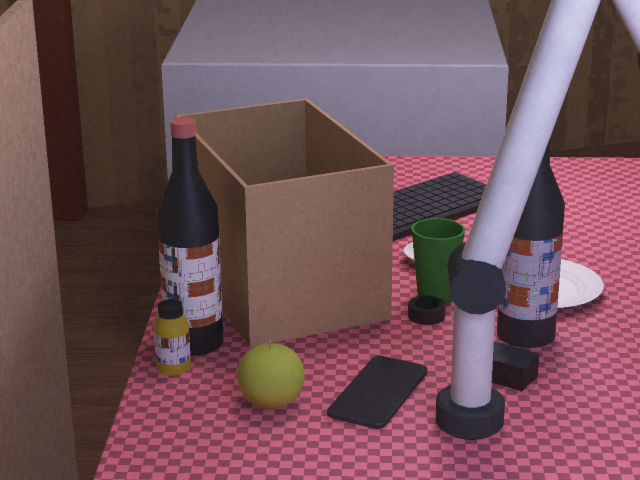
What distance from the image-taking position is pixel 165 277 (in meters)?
1.655

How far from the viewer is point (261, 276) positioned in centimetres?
167.3

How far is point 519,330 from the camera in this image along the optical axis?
5.548ft

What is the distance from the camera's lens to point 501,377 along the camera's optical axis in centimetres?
160.7

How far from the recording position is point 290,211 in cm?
165.3

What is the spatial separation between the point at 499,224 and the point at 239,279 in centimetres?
42.2

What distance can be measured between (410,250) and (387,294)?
20.8 cm

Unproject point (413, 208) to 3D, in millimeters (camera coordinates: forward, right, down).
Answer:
(2082, 147, -49)

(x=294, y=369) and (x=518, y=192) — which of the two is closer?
(x=518, y=192)

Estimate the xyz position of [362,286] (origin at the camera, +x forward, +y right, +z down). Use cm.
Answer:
(173.6, 5.6, 6.1)

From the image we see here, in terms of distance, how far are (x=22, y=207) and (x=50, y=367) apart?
354mm

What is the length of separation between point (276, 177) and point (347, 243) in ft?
0.968

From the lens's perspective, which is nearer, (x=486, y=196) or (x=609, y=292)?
(x=486, y=196)

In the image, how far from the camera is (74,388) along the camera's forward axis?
3.122 metres

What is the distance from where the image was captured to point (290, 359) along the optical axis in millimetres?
1541

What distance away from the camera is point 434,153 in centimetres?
286.5

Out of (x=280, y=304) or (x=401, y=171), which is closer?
(x=280, y=304)

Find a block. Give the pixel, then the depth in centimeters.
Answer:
[514,366], 159.1 centimeters
